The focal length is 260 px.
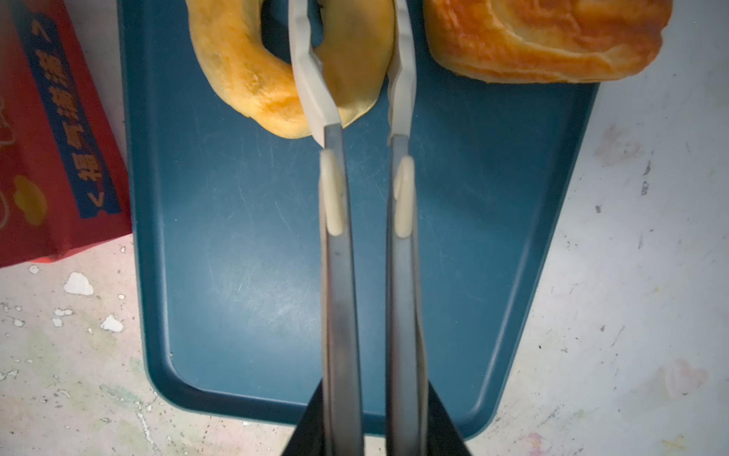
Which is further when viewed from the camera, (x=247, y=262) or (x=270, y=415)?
(x=270, y=415)

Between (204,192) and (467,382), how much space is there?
0.773ft

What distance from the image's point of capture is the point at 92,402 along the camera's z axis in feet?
0.706

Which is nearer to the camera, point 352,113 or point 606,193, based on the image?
point 352,113

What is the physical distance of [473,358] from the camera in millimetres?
202

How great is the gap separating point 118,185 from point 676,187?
37.2 centimetres

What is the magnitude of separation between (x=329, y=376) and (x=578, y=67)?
0.577 feet

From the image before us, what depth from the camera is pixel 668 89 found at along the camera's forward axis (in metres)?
0.162

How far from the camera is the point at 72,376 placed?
20.9 centimetres

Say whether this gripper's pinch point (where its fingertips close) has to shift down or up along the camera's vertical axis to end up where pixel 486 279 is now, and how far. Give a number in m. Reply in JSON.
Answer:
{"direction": "up", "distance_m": 0.023}

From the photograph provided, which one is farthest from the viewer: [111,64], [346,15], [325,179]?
[111,64]

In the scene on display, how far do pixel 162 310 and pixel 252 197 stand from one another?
0.359 ft

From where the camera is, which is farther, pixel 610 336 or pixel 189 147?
pixel 610 336

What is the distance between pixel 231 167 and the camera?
166 mm

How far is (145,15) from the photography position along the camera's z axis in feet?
0.485

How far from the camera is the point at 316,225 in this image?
0.574ft

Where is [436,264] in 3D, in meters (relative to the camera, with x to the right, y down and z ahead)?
(0.047, 0.017, 0.183)

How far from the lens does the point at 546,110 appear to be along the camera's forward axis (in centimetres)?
16.1

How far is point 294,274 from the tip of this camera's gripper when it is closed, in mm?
108

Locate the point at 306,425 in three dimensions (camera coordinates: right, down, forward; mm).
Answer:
(-18, 48, 72)

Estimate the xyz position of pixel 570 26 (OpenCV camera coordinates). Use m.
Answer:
(0.090, -0.090, 0.116)

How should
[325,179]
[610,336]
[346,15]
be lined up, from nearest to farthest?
[325,179] → [346,15] → [610,336]

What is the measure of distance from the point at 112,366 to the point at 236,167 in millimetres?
190

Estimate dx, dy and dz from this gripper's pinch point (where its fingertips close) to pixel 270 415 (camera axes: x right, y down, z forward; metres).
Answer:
(-0.080, 0.081, 0.111)

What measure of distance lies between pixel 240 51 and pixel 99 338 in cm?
23.1

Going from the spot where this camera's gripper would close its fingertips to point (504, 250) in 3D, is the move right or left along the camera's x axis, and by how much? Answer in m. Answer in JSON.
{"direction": "right", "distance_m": 0.096}

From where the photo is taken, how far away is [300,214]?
0.568 feet
